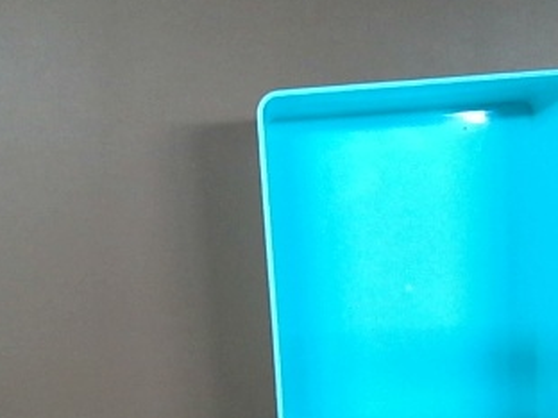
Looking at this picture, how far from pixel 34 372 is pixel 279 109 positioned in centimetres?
30.2

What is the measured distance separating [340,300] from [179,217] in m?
0.153

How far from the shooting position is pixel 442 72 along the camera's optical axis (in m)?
0.589

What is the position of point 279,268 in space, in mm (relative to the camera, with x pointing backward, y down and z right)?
(-581, 51, 0)

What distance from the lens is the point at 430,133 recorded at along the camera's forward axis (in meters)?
0.588

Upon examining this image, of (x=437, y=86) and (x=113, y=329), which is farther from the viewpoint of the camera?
(x=113, y=329)

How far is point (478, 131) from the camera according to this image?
1.941 ft

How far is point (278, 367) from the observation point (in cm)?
49.3

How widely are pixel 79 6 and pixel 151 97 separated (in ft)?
0.302

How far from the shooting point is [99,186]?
56.8 centimetres

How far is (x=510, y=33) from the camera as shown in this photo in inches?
23.32

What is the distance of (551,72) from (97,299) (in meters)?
0.384

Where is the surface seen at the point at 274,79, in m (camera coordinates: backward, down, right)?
(-0.578, -0.104, -0.005)

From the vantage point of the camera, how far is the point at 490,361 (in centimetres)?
59.8

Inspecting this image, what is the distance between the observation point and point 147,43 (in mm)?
568

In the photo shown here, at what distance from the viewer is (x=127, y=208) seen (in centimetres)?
57.1

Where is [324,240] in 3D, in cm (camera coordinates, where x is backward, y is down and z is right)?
(-58.4, 2.7, 3.7)

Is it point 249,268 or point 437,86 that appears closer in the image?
point 437,86

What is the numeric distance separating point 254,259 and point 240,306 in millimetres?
41
